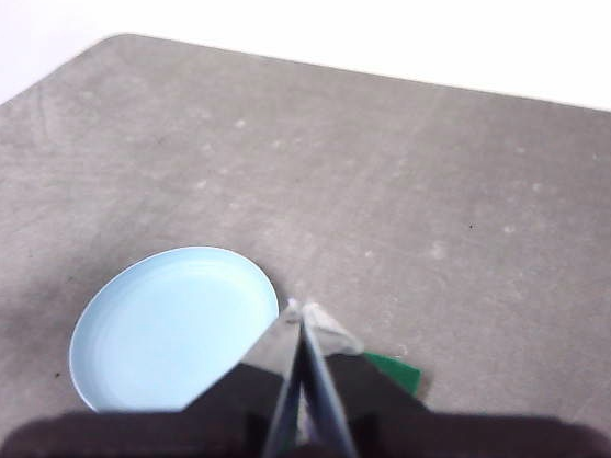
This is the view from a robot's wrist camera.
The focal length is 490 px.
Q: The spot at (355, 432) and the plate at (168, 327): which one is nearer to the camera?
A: spot at (355, 432)
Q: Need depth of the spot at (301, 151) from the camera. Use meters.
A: 0.696
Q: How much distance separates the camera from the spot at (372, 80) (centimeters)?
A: 81.1
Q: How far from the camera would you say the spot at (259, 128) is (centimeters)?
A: 74.3
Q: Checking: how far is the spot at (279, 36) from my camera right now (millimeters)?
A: 863
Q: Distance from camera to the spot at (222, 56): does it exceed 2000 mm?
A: No
